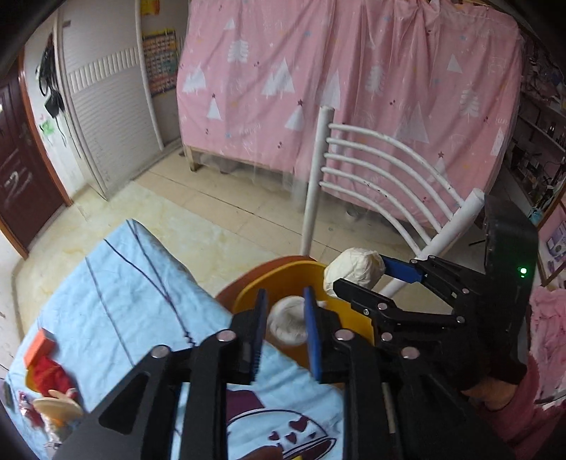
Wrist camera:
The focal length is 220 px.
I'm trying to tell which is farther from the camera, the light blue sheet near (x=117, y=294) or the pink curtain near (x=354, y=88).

The pink curtain

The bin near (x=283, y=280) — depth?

Around 39.9 cm

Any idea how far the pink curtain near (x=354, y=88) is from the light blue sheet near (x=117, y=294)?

Around 111.6 cm

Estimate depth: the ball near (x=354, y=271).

Around 17.0 cm

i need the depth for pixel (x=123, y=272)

Around 23.2 cm

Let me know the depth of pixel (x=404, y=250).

Around 122.6 cm

